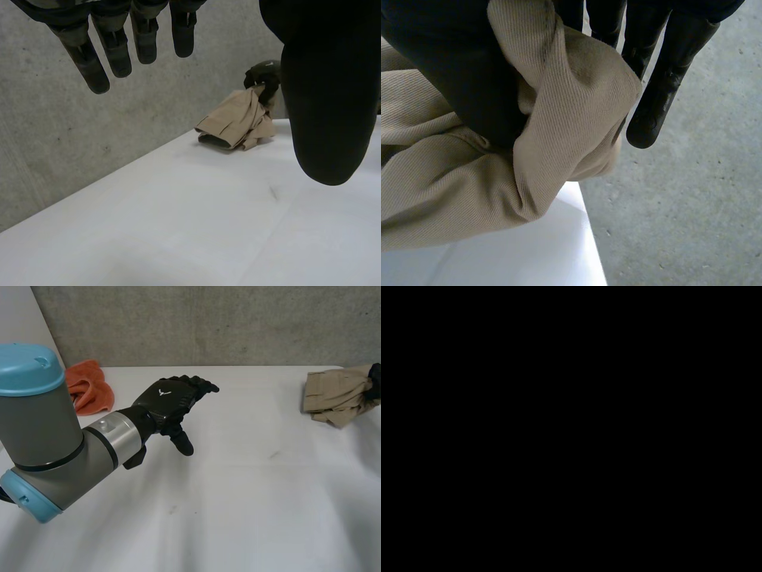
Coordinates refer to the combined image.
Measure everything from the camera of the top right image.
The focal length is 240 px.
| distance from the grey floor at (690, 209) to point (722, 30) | 38.1 centimeters |
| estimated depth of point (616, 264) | 55.2 centimeters |
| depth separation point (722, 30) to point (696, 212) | 8.6 centimeters |
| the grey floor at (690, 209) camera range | 53.4 centimeters |
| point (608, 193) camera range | 51.1 centimeters |
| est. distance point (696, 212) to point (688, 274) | 16.9 centimeters |
